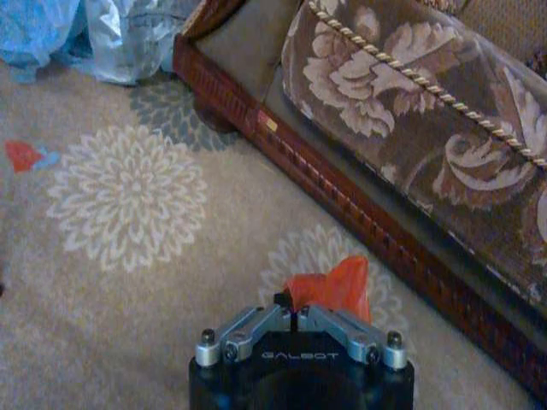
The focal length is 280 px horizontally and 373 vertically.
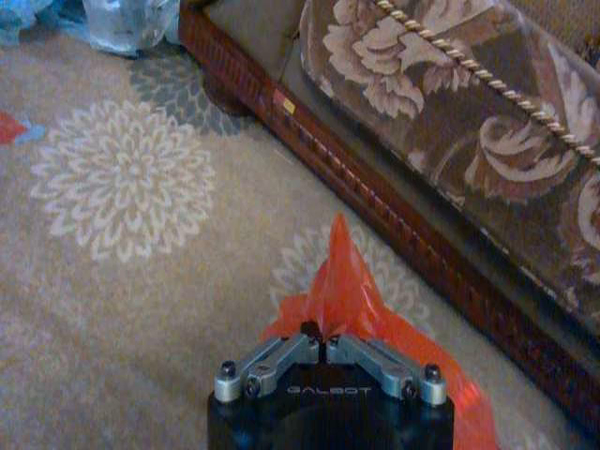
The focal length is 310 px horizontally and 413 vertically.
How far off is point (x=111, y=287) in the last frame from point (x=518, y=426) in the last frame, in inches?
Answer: around 36.8 inches
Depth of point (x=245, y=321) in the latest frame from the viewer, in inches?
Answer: around 23.1 inches
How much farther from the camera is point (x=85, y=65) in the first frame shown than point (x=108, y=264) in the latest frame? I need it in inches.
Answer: 8.3 inches
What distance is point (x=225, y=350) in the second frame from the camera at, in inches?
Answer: around 21.6 inches
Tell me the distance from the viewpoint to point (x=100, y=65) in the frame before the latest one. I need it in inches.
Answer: around 28.7 inches
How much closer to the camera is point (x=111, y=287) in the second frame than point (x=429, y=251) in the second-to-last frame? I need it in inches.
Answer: 6.9 inches
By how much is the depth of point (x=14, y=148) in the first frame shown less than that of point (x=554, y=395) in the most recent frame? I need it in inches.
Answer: 5.5 inches
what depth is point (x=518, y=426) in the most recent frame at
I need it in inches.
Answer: around 29.4 inches
